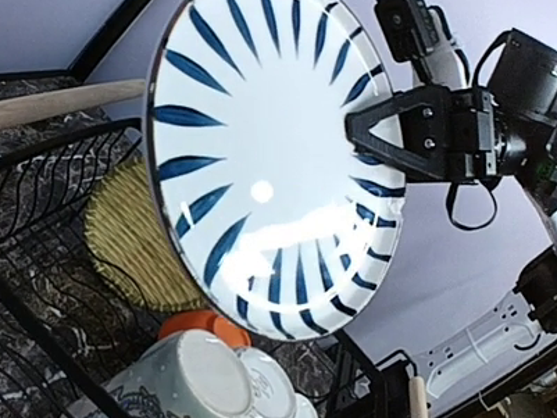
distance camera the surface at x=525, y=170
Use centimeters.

Roughly 38.6 centimeters.

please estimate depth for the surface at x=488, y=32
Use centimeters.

The surface at x=488, y=32 sits about 69.9 centimeters away.

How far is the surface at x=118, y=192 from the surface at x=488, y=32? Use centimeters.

Somewhere around 62.1 centimeters.

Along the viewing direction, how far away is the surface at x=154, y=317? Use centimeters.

Somewhere near 51.7 centimeters.

